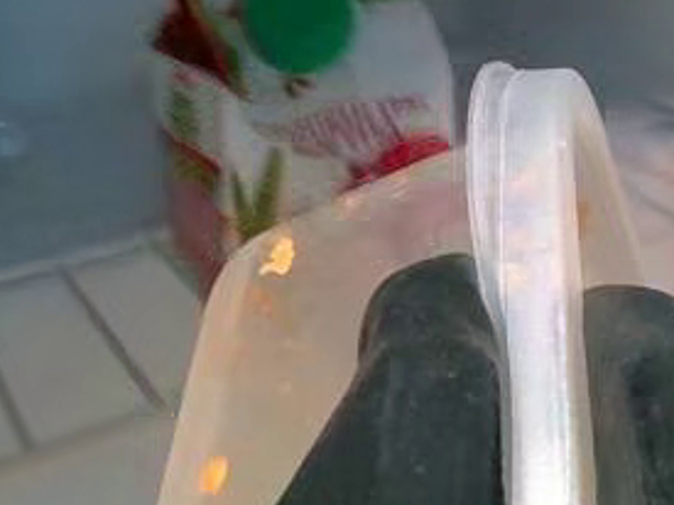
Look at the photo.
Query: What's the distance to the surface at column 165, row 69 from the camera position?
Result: roughly 265 mm
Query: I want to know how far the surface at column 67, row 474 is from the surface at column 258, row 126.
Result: roughly 94 mm
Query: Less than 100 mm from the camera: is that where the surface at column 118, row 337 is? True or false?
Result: false
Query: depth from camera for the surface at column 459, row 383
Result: roughly 71 mm
